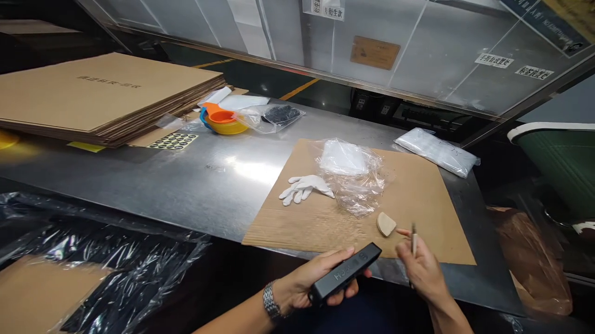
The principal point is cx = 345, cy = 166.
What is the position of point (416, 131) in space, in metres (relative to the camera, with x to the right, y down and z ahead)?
(0.306, -0.200, 0.634)

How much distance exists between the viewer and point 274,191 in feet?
1.313

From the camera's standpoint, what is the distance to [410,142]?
0.592 meters

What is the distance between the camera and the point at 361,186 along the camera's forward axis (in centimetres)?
44.3

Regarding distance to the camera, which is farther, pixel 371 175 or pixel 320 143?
pixel 320 143

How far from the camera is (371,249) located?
24.0cm

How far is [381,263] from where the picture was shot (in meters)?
0.328

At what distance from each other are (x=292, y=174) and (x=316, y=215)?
173 mm

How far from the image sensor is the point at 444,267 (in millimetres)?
352

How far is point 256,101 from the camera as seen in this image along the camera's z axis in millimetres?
619

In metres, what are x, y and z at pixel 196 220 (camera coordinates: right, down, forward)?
(-0.338, 0.163, 0.335)

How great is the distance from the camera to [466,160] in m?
0.571

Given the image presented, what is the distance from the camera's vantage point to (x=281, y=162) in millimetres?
471

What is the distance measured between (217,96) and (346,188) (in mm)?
682

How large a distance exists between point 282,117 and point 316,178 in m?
0.351

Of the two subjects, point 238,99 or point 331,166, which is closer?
point 331,166

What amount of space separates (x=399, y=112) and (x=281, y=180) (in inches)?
73.05

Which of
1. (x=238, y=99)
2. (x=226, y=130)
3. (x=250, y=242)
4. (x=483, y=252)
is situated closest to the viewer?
(x=250, y=242)

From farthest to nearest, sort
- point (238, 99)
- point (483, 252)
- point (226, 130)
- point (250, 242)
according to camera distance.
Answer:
point (238, 99), point (226, 130), point (483, 252), point (250, 242)

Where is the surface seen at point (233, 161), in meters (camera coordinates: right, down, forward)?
(-0.338, -0.021, 0.445)

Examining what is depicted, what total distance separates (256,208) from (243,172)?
0.150 m

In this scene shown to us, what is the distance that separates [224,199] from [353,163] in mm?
370
